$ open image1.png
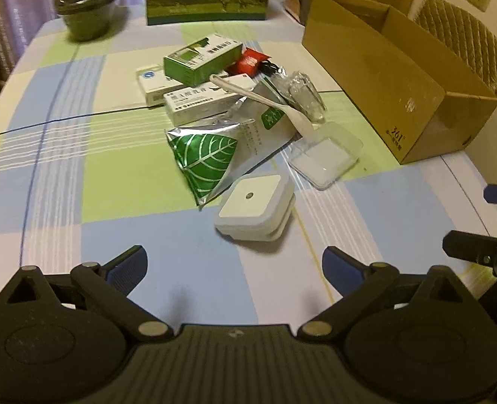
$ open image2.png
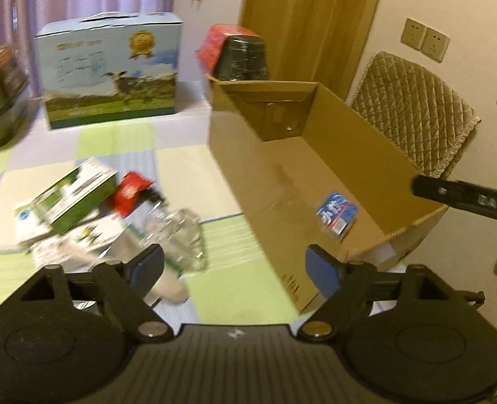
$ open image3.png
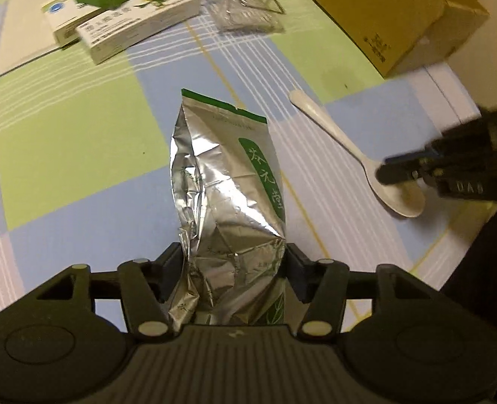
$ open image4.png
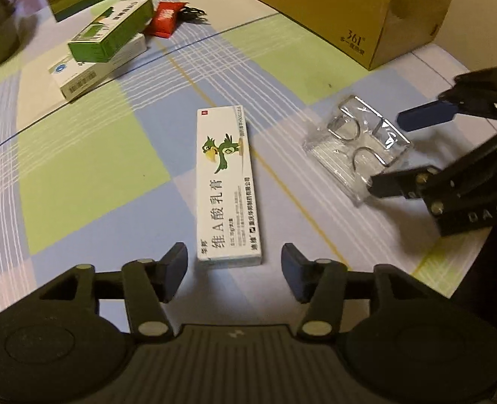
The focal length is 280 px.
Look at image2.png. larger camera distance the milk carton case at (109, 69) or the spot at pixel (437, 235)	spot at pixel (437, 235)
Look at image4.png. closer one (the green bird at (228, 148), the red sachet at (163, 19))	green bird
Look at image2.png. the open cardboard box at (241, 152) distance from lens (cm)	36.9
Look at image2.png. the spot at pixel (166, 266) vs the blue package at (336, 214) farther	blue package at (336, 214)
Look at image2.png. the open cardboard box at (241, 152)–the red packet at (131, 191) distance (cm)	16.1
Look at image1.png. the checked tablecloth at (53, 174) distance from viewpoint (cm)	26.9
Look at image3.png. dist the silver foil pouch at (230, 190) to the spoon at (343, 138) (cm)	15.1
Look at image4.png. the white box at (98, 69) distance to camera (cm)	26.8
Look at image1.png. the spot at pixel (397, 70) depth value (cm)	30.5
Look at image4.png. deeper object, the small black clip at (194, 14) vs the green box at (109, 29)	small black clip
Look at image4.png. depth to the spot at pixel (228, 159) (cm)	19.9
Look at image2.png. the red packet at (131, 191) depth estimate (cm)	36.2
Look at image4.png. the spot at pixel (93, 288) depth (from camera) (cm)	7.9
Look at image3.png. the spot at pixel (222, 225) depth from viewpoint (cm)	12.8
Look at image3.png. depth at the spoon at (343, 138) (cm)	23.8
